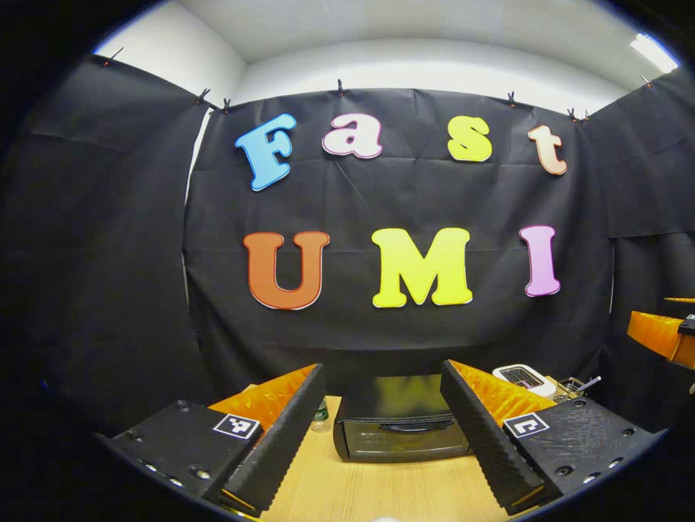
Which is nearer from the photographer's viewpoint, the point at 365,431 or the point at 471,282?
the point at 365,431

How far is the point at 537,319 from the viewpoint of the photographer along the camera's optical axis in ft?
2.37

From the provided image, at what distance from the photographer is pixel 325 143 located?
2.830 ft

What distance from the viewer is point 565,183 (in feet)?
2.23

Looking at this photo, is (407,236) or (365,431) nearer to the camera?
(365,431)

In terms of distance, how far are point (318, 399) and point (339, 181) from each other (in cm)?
83.7

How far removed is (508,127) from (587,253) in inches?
27.44

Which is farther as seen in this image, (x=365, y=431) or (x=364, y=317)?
(x=364, y=317)

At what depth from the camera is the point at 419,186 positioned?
831 mm

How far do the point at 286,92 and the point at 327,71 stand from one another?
23.6 cm

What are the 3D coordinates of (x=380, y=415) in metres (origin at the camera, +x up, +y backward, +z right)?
(-0.328, -0.389, 0.049)

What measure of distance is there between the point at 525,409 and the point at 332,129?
1.04 metres

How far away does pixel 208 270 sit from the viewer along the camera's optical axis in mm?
816

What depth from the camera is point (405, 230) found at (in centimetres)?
83.0

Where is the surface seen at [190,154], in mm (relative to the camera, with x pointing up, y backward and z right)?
(465, -780, -649)

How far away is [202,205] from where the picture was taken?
832 mm

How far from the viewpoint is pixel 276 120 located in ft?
2.88
